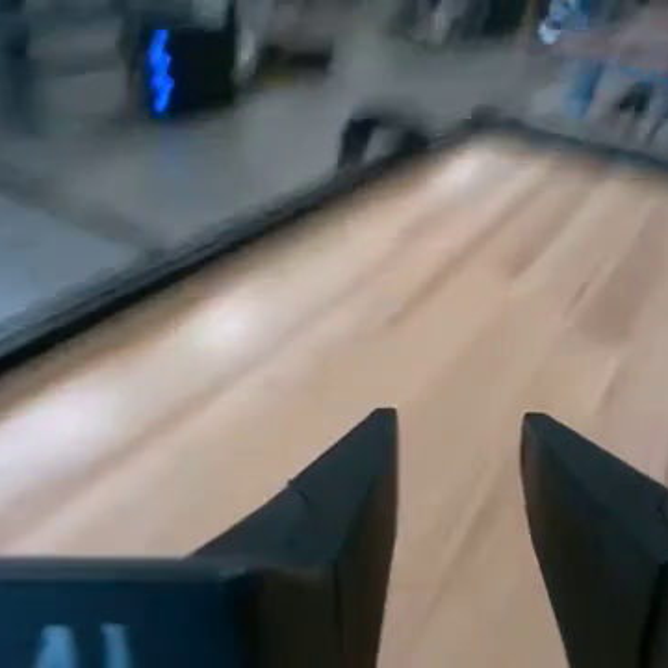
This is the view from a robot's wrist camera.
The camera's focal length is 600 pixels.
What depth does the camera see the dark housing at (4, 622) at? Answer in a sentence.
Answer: The dark housing at (4, 622) appears at a camera distance of 35 mm.
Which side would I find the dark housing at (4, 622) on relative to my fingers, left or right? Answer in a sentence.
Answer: From the hand's current position, the dark housing at (4, 622) is to the left.
